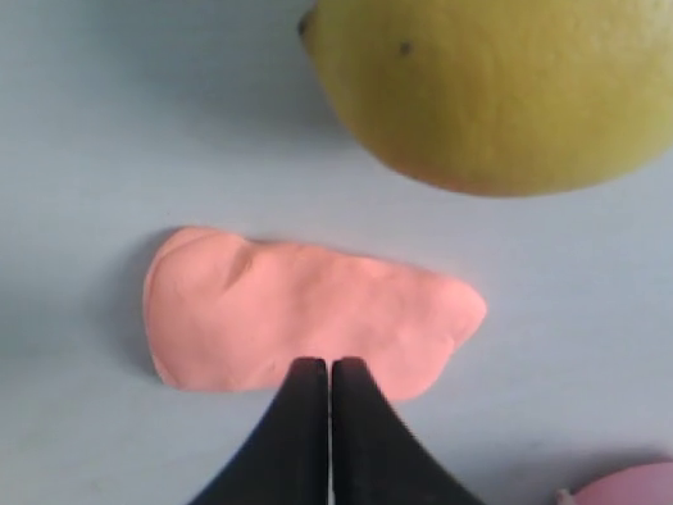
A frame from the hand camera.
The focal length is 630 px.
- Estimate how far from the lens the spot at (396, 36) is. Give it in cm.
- 9.0 centimetres.
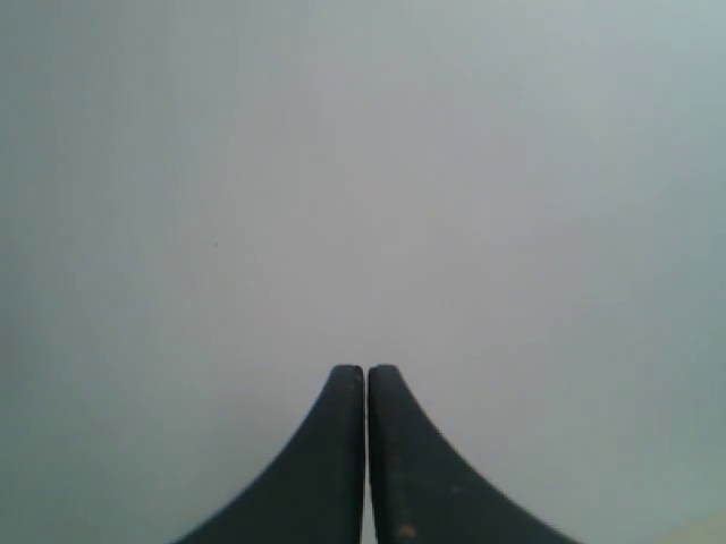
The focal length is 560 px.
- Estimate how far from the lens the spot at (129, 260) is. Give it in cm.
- 46.7 centimetres.
